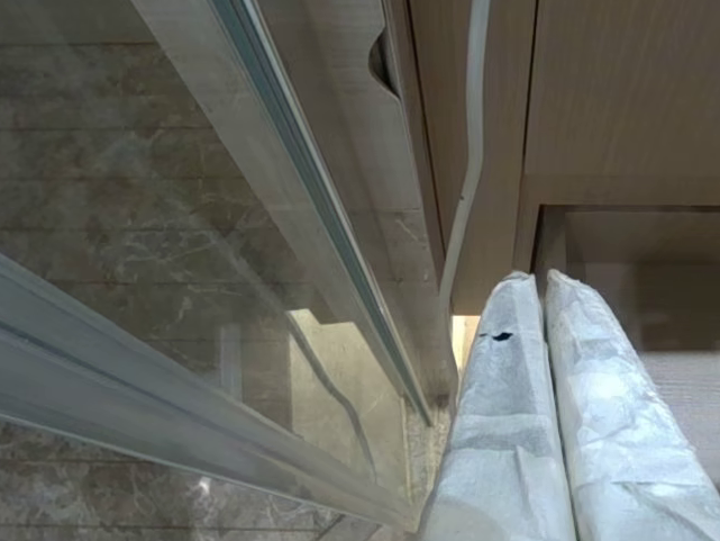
Of the spot at 581,51 and the spot at 671,186, which sits deeper in the scene? Format: JSON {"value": "spot at 671,186"}
Judging from the image, how far is the spot at 313,155 from the spot at 671,186? Answer in centimetres. Format: JSON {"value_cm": 28.9}
does the camera sit more than 10 centimetres from the spot at 528,10
Format: JSON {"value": true}
Which is closer to the camera if you compare the spot at 307,137 and the spot at 427,298? Format: JSON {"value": "spot at 307,137"}
How far away from the viewer does the spot at 313,155 sit? Answer in centimetres. Format: JSON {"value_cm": 30.9}
Would you say the spot at 661,212 lies more than 69 centimetres from where the camera is? Format: JSON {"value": false}
